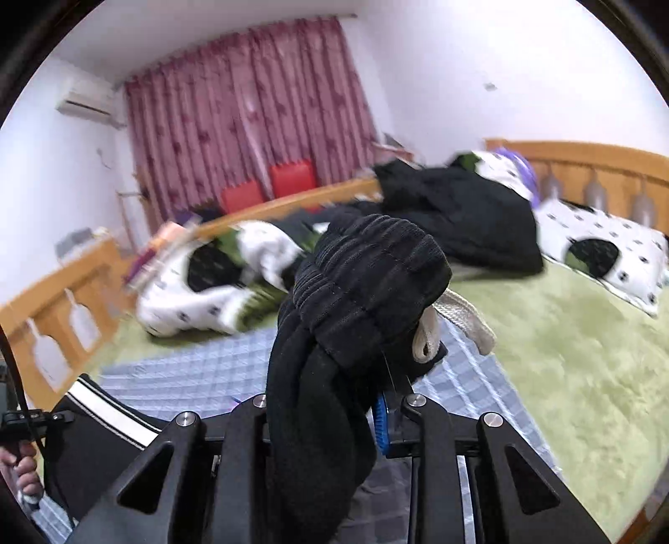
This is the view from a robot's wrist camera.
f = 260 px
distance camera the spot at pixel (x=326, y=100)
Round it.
199 centimetres

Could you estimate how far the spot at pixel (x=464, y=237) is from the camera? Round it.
59 centimetres

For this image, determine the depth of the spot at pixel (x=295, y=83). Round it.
185 centimetres

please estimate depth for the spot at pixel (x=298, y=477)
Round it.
6 centimetres

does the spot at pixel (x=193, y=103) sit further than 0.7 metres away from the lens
yep

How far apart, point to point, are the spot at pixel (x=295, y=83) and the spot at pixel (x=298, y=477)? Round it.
267 centimetres

